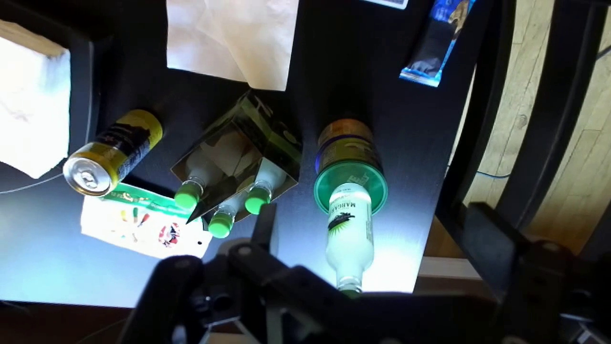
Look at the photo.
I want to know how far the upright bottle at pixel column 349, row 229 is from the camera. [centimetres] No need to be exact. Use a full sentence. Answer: Relative to the camera, the upright bottle at pixel column 349, row 229 sits at a depth of 33 centimetres.
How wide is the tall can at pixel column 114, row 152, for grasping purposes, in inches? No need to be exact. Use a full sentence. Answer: The breadth of the tall can at pixel column 114, row 152 is about 2 inches.
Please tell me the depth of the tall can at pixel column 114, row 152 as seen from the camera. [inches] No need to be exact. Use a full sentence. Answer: In camera coordinates, the tall can at pixel column 114, row 152 has a depth of 16 inches.
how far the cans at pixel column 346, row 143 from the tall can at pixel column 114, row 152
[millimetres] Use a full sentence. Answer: Taking depth into account, the cans at pixel column 346, row 143 and the tall can at pixel column 114, row 152 are 278 millimetres apart.
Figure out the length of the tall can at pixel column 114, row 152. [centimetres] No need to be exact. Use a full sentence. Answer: Based on the photo, the length of the tall can at pixel column 114, row 152 is estimated at 14 centimetres.
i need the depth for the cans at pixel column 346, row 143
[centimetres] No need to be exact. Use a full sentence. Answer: From the viewpoint of this photo, the cans at pixel column 346, row 143 is 43 centimetres away.
